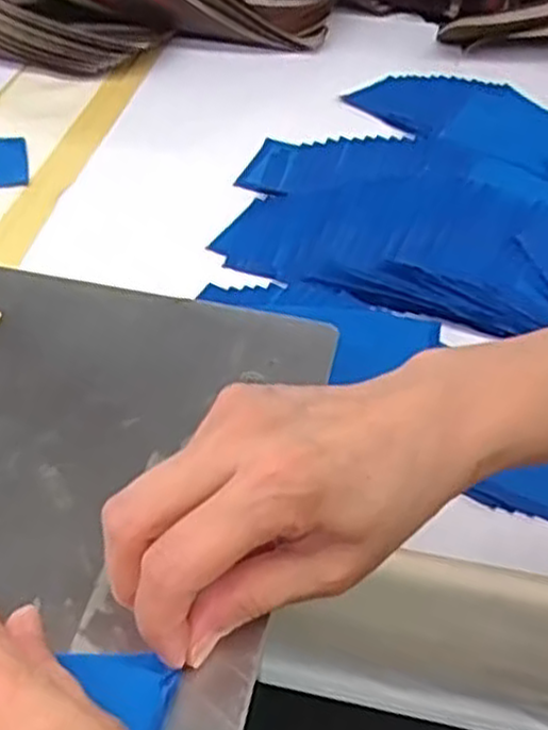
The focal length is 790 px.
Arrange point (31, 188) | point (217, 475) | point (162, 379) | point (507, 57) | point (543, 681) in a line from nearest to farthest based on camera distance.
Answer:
point (217, 475)
point (162, 379)
point (543, 681)
point (31, 188)
point (507, 57)

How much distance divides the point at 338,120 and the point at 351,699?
0.581 meters

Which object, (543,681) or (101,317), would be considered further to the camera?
(543,681)

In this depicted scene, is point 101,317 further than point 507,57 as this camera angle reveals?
No

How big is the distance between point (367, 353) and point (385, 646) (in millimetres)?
185

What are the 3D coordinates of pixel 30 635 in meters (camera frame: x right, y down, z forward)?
(-0.077, 0.086, 0.243)

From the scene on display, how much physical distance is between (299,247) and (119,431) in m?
0.323

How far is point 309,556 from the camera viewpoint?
10.01 inches

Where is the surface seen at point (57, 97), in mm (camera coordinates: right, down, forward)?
(-220, -272, 811)

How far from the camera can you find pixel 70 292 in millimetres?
393

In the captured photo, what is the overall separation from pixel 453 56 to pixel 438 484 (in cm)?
80.4

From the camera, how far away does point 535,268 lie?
1.904 feet

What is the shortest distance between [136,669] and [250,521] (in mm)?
70

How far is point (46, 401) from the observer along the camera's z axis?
336 mm

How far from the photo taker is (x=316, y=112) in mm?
854

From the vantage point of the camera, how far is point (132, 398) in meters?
0.343

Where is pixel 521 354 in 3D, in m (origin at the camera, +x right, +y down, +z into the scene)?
(0.095, -0.004, 0.310)

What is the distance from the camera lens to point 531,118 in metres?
0.780

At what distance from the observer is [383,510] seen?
24.9 centimetres

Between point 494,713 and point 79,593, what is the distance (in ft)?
1.137

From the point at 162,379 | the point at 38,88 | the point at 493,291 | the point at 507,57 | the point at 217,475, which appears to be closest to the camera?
the point at 217,475

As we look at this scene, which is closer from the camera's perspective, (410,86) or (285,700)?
(285,700)

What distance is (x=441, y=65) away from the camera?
0.942m
